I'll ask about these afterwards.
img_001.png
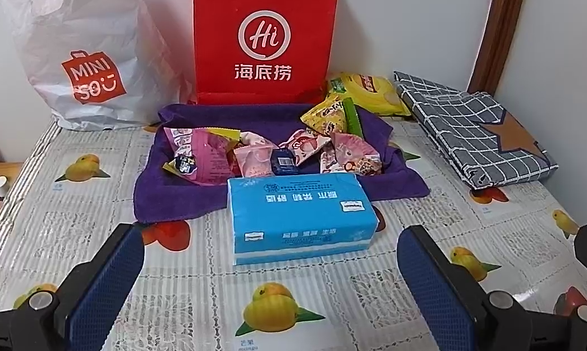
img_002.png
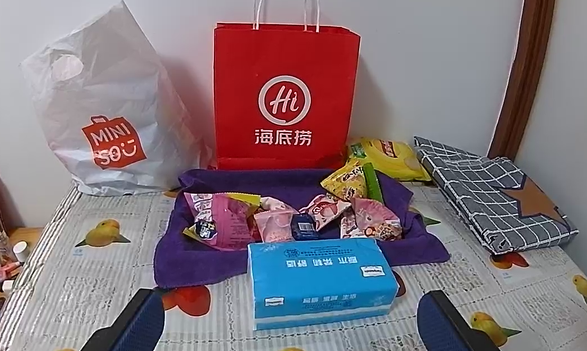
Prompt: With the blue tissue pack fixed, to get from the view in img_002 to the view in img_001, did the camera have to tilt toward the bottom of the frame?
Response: yes

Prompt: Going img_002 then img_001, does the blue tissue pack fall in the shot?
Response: no

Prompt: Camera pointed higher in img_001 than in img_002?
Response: no

